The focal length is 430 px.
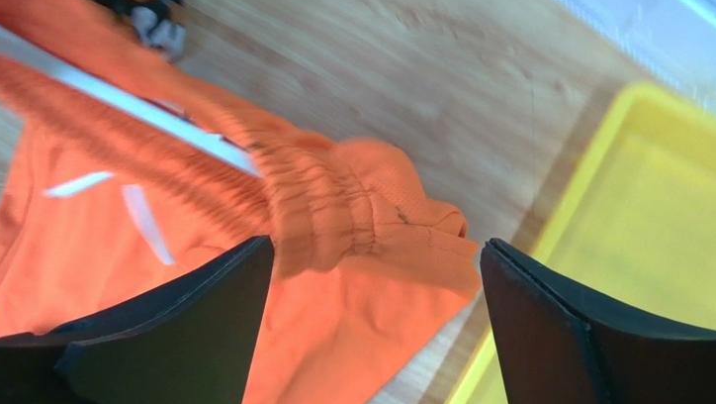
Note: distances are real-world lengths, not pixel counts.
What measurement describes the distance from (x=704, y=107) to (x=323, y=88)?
1.086 feet

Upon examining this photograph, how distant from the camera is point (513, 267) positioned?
4.40 inches

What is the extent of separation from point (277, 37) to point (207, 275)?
0.345 meters

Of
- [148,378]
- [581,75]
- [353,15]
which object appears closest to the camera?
[148,378]

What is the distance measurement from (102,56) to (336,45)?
0.673 ft

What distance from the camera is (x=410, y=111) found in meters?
0.385

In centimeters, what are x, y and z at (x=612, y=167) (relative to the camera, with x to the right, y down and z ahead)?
(22.2, -3.0, 35.9)

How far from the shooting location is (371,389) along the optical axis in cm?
37.8

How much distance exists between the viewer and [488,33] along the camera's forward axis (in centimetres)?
37.9

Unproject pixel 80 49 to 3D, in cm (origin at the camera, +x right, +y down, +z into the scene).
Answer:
(-15.8, -8.7, 24.7)

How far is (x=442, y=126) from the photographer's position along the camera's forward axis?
381 millimetres

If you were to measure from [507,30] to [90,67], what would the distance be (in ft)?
1.069

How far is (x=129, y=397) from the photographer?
0.225 ft

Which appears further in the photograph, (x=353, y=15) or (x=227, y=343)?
(x=353, y=15)

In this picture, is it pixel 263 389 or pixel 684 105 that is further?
pixel 263 389

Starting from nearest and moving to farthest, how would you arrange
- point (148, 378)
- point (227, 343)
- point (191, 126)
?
1. point (148, 378)
2. point (227, 343)
3. point (191, 126)

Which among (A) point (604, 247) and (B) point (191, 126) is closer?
(B) point (191, 126)

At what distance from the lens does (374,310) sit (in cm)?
37.5

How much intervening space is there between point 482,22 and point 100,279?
42.0 cm

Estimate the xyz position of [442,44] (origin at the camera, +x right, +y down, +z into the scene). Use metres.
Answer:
(0.078, -0.144, 0.384)

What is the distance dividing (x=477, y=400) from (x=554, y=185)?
0.199 metres

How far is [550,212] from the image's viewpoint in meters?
0.366

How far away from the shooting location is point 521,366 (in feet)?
0.349
